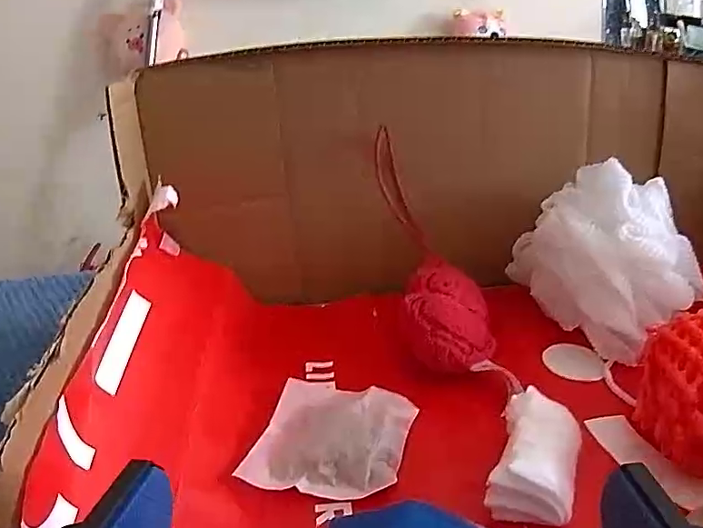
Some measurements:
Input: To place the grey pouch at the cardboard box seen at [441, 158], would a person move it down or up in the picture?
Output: Up
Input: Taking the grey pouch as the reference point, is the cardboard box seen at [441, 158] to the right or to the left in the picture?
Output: Right
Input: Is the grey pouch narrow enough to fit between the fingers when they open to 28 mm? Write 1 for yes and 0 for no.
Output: 0
